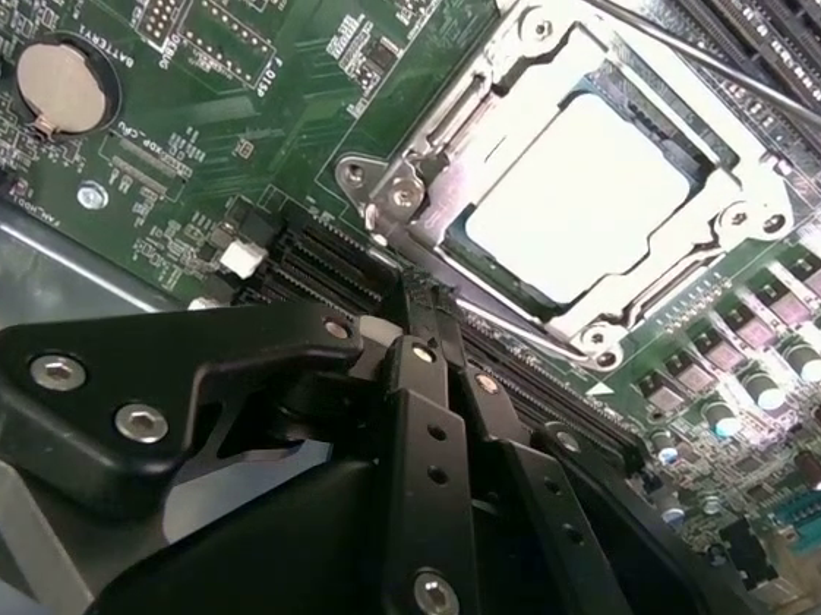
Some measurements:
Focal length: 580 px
> Is the pale square cpu less than 30mm wide?
no
> In the frame, is the silver metal cpu cover seen at (425,138) to the right or to the left of the pale square cpu?
left
